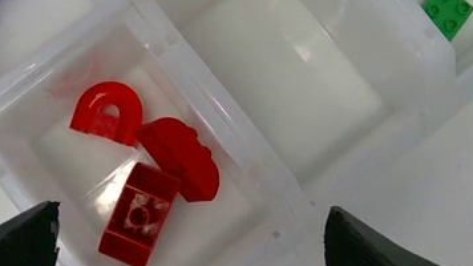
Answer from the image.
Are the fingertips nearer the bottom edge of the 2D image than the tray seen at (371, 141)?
Yes
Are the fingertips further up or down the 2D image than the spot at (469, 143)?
Down
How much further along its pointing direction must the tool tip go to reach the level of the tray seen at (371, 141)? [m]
0.143 meters
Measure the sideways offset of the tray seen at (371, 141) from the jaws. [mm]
Right 111 millimeters
